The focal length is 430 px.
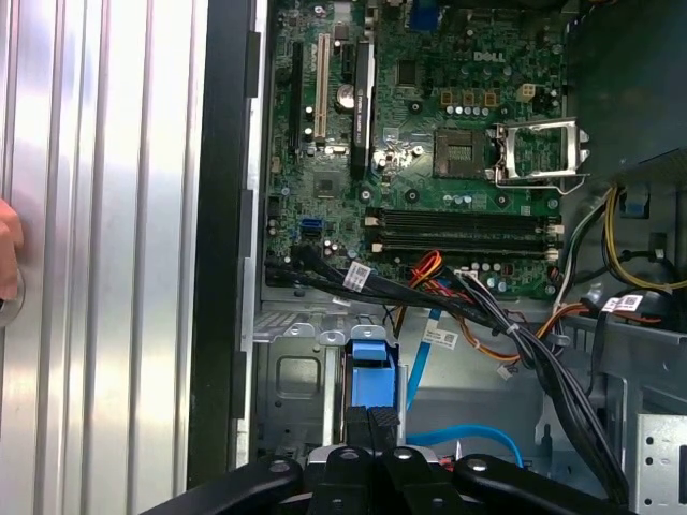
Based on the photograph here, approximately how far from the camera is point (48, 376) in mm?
368

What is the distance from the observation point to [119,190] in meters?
0.37

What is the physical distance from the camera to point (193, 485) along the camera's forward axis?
0.631 feet

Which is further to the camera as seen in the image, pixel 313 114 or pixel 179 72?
pixel 179 72

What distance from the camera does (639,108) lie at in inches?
10.87

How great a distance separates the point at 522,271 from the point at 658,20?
189mm

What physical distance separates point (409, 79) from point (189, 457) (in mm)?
319

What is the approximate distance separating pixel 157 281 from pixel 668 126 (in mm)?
387

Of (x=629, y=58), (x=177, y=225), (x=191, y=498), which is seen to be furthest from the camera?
(x=177, y=225)

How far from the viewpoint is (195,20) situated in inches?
14.79

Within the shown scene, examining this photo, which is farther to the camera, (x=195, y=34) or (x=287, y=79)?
(x=195, y=34)

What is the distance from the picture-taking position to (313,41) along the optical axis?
35.5 centimetres

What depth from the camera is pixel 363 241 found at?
0.35m

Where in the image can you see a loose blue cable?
(463, 433)

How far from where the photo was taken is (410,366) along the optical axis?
0.36m

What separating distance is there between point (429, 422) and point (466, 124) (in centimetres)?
25.6

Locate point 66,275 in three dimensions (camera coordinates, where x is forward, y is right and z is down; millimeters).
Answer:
(369, -240, 11)

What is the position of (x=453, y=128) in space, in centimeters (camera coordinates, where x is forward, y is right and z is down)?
(35.4, 9.4, -11.2)
